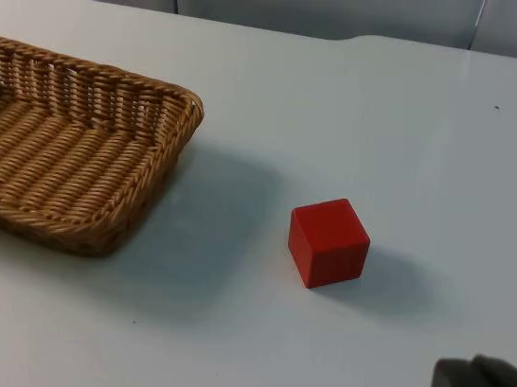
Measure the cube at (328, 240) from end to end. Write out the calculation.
Physical span: about 6.9 cm
Endpoints: (320, 203), (337, 282)
Span in pixels = sqrt((337 - 320)^2 + (282 - 203)^2) = 81 px
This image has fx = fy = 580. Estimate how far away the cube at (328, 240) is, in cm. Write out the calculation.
Depth = focal length * physical span / span in pixels = 580 * 6.9 / 81 = 49.4 cm
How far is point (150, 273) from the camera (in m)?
0.490
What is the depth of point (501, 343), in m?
0.454
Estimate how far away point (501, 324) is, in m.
0.466
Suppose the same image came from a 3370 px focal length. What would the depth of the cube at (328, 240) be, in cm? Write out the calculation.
Depth = focal length * physical span / span in pixels = 3370 * 6.9 / 81 = 287.1 cm
